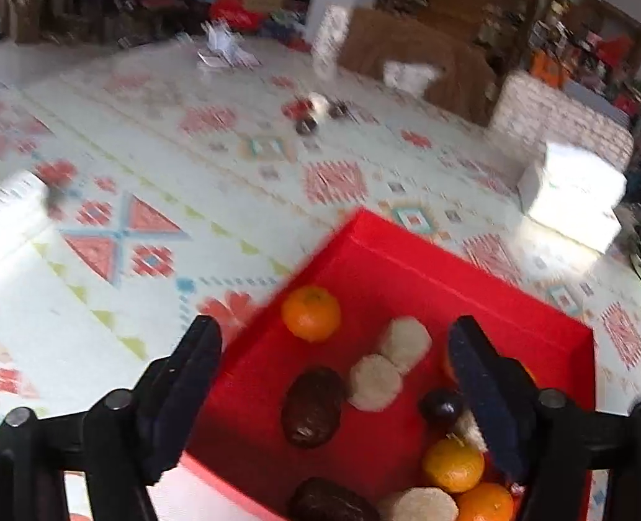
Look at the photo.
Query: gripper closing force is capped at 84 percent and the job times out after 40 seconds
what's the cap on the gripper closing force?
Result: the closing force is capped at 84 percent.
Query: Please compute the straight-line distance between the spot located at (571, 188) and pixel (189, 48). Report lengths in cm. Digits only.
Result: 72.7
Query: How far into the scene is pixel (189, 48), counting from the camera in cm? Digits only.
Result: 65.6
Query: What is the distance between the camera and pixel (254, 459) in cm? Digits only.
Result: 18.3
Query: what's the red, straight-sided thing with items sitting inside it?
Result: it's a red tray or shallow box.
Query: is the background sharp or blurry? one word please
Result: blurry
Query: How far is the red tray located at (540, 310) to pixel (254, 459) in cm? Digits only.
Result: 24.4
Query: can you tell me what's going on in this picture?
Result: a gripper with two dark fingers is held over a red tray of oranges, dark brown wrinkled dried fruit and pale round pieces, on a table with a colorful patterned cloth.
